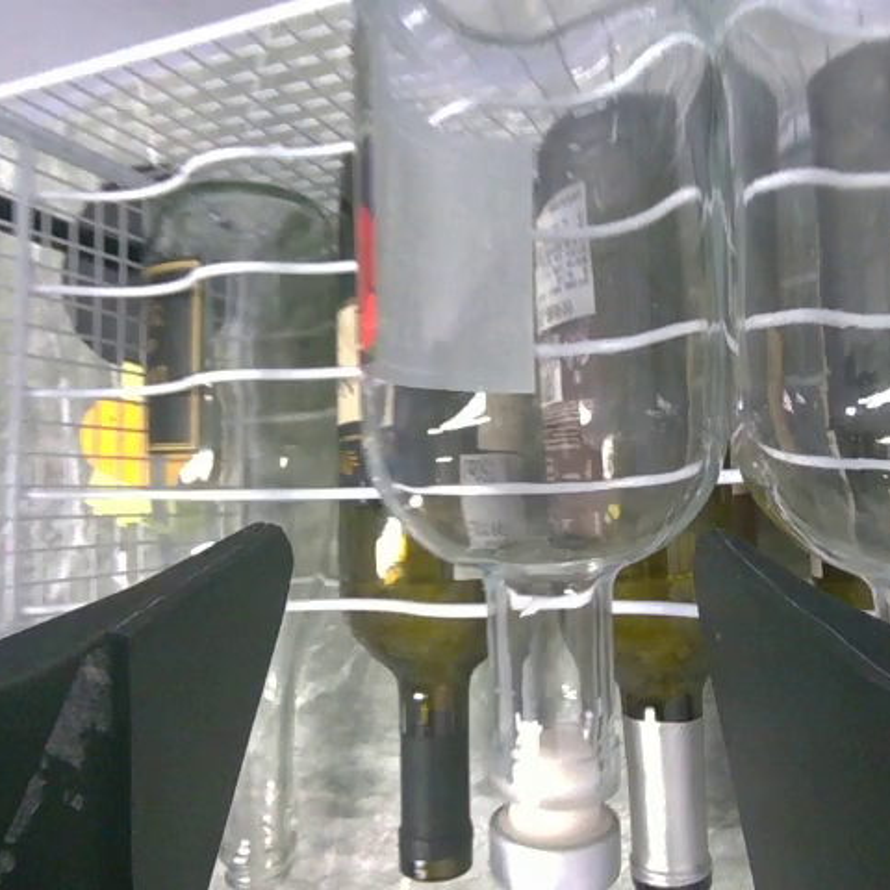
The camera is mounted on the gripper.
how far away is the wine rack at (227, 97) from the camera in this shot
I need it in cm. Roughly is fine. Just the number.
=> 29
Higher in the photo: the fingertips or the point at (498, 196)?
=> the point at (498, 196)
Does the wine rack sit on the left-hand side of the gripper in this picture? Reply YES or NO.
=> YES
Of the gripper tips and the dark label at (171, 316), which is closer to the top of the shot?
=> the dark label at (171, 316)
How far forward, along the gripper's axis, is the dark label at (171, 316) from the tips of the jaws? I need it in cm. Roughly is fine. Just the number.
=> 17
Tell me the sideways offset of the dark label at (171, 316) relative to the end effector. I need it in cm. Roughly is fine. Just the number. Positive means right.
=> -14
